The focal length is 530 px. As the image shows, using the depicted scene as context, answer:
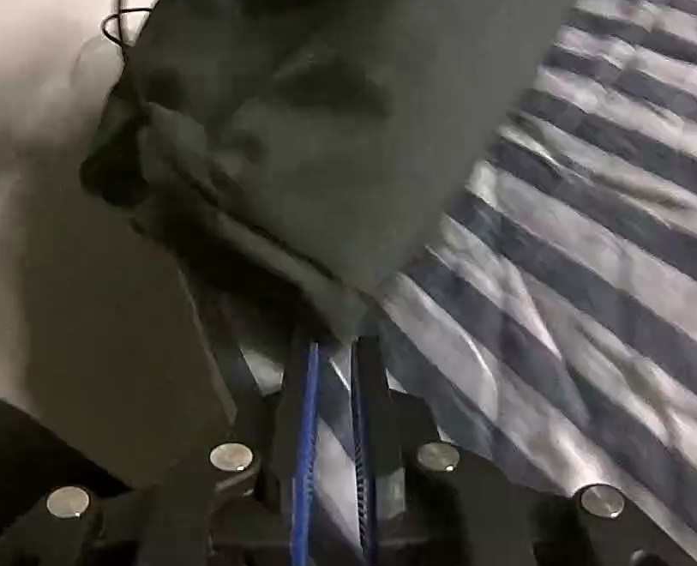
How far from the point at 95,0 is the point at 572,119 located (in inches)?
18.35

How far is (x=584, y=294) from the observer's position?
128 millimetres

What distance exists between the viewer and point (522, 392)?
0.126 m

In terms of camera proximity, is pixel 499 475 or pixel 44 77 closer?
pixel 499 475

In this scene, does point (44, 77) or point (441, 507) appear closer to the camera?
point (441, 507)

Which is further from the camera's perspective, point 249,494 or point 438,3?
point 438,3

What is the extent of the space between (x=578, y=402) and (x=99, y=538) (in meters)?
0.104

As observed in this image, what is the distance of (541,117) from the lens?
0.164 meters

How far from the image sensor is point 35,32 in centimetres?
40.0

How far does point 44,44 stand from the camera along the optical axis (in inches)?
16.23

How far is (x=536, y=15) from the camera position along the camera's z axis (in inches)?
5.64

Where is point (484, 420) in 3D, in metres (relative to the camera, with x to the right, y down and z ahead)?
(0.034, 0.035, 0.128)

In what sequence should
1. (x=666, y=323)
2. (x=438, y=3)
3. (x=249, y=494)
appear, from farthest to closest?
(x=438, y=3) > (x=666, y=323) > (x=249, y=494)

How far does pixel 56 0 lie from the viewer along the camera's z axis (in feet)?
1.294

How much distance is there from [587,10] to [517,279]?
0.118 meters

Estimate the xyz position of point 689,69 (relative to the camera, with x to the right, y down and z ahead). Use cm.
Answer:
(11.2, -6.5, 13.5)

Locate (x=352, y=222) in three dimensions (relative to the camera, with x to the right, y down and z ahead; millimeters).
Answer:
(1, -15, 135)

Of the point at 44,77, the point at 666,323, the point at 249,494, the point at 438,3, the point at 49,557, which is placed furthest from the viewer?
the point at 44,77

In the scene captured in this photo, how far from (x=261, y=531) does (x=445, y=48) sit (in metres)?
0.127

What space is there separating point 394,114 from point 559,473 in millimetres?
99

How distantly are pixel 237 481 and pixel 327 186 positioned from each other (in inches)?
3.24

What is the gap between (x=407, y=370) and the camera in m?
0.148

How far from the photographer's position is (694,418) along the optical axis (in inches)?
3.83
